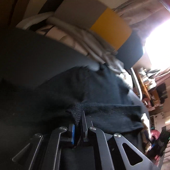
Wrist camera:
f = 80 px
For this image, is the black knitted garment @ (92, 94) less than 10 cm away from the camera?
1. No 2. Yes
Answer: 1
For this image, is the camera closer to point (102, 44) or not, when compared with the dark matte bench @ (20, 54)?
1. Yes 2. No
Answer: 2
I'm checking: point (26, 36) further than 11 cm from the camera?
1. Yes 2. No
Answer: 1
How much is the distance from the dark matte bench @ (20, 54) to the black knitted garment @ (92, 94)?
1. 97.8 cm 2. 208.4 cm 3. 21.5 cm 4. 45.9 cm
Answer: 3
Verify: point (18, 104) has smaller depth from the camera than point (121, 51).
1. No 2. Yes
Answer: 2
